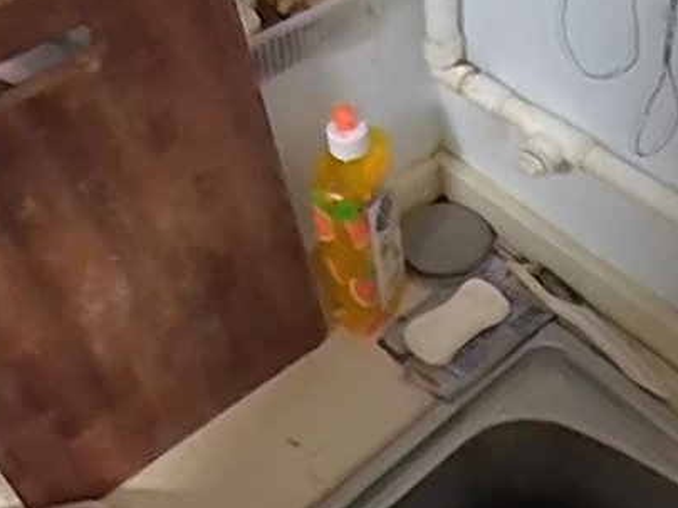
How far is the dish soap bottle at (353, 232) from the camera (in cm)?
71.9
